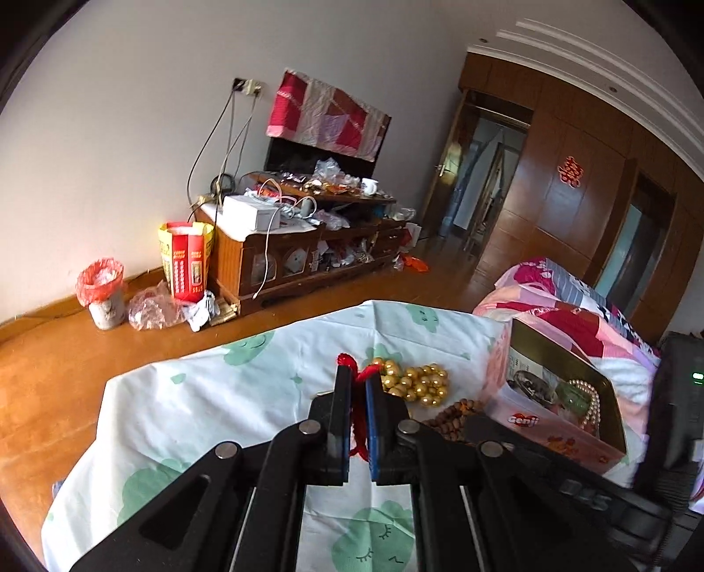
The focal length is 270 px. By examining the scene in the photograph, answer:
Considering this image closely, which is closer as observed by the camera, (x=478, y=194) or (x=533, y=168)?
(x=533, y=168)

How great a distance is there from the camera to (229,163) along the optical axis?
3.568 feet

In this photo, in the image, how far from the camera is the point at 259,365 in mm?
190

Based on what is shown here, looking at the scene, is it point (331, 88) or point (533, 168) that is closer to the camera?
point (331, 88)

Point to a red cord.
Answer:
(359, 422)

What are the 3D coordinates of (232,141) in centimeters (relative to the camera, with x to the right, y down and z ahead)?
(-58.4, -77.6, 103.3)

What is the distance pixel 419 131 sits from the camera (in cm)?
213.5

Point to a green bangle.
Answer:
(571, 393)

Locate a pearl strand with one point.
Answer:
[595,404]

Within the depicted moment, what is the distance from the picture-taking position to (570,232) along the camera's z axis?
2.079m

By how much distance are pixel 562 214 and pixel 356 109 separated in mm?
2297

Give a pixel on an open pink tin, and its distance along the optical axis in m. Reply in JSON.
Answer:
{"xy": [558, 436], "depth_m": 0.173}

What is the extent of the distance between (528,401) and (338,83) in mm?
1773

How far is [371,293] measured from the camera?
1655 mm

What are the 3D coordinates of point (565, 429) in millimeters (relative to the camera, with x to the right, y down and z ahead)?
(190, 114, 168)

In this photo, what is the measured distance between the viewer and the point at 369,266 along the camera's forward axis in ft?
5.963

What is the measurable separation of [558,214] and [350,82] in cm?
234.6

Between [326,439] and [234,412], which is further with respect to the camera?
[234,412]

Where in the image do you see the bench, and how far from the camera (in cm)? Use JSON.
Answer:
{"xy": [245, 395], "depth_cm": 16.4}

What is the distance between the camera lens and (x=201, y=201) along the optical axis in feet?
3.457

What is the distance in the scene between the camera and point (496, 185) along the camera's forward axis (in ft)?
10.775

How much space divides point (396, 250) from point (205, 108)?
164.2 cm
